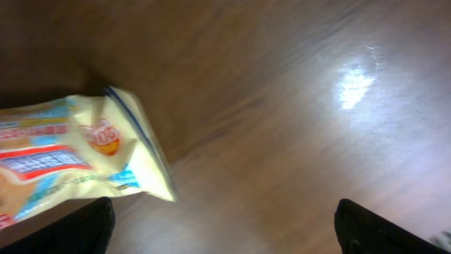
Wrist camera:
Prompt: How far should the end effector advance along its axis to be level with the yellow snack bag located at (80, 152)? Answer in a sentence.
Response: The forward distance from the fingertips along the tool axis to the yellow snack bag located at (80, 152) is 0.094 m.

Prompt: How far apart sideways are the gripper tips and the yellow snack bag located at (80, 152), and in what direction? Answer in a sentence.
Response: The left/right displacement of the yellow snack bag located at (80, 152) relative to the tool tip is 0.122 m to the left.

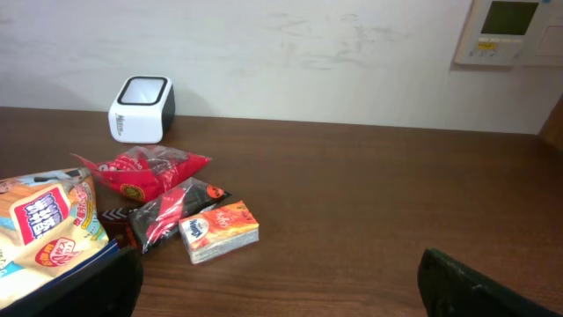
Prompt: How far should the end effector advance along its axis to be level with the red snack packet located at (147, 170)? Answer in a sentence.
Response: The forward distance from the fingertips along the tool axis to the red snack packet located at (147, 170) is 0.250 m.

Prompt: How far apart sideways are the gripper tips and the red snack packet located at (147, 170), and in what direction? Answer in a sentence.
Response: The left/right displacement of the red snack packet located at (147, 170) relative to the tool tip is 0.169 m to the left.

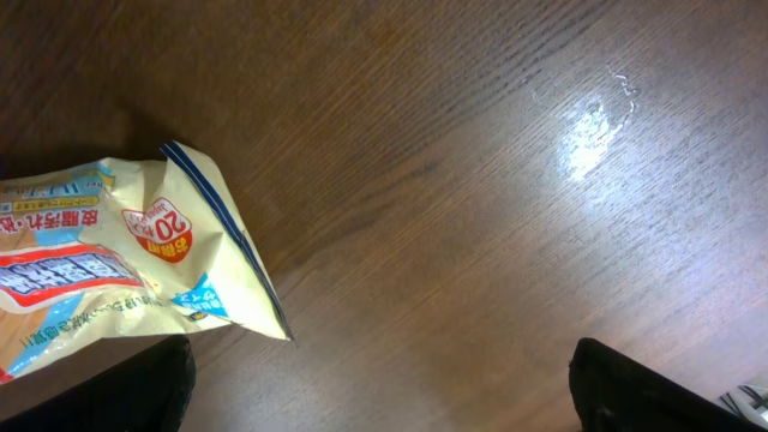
Prompt: How far should the end effector advance along its axis to be level with the yellow snack bag located at (132, 263)? Answer in a sentence.
Response: The forward distance from the fingertips along the tool axis to the yellow snack bag located at (132, 263) is 0.090 m.

Prompt: How far apart sideways are the gripper tips and the yellow snack bag located at (132, 263), and in what direction? Answer in a sentence.
Response: The left/right displacement of the yellow snack bag located at (132, 263) relative to the tool tip is 0.122 m to the left.

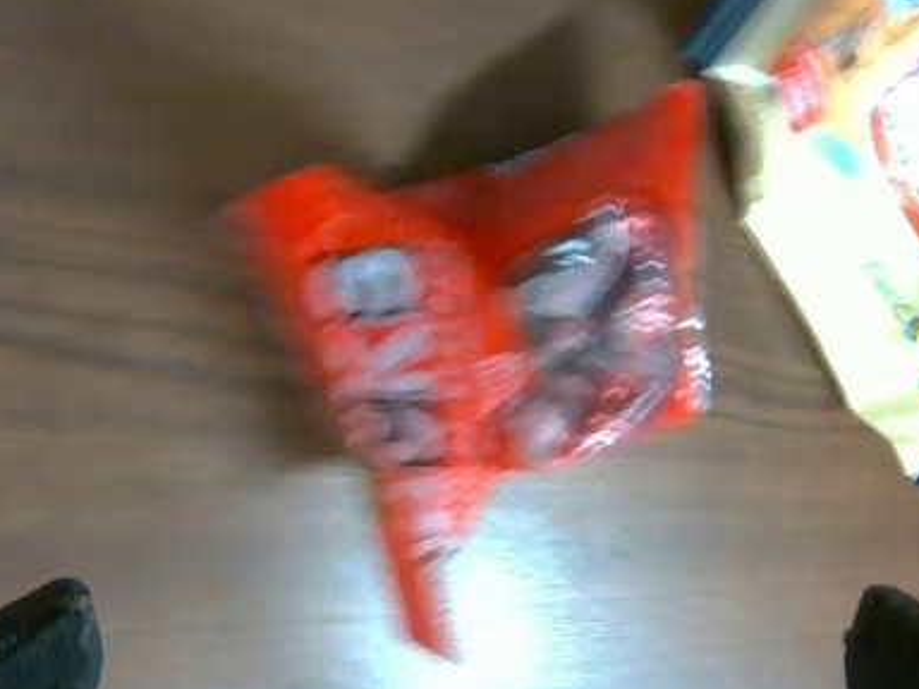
Prompt: How far should the end effector advance along its axis to be level with the red snack packet located at (484, 290)? Answer in a sentence.
Response: The forward distance from the fingertips along the tool axis to the red snack packet located at (484, 290) is 0.111 m.

Prompt: How far apart sideways are the gripper tips and the red snack packet located at (484, 290), and in what direction? Answer in a sentence.
Response: The left/right displacement of the red snack packet located at (484, 290) relative to the tool tip is 0.003 m to the right.

